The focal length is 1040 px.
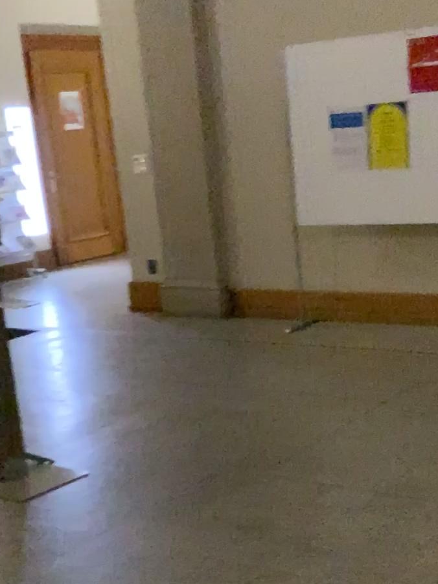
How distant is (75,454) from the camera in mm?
4973

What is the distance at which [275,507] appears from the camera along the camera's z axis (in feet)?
13.4

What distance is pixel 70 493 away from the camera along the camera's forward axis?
4466mm

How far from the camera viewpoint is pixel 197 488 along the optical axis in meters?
4.38
